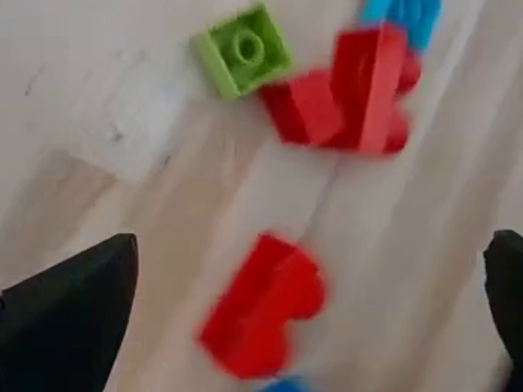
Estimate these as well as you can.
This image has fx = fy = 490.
If a reach ended at the small green block located at (242, 50) instead of the blue block located at (402, 3), which way must the arm go to fix it, left or right? right
In the camera's view, which way would the red block located at (276, 294) need to slide to line up with the blue block located at (402, 3): right or left? right
If you slide a sheet of paper down over the printed photo from its top edge, which of the blue block located at (402, 3) or the red block located at (276, 294) gets hidden first? the blue block
With a dark bar growing down from the image's top, would the red block located at (276, 294) stay uncovered longer than the blue block located at (402, 3)? yes
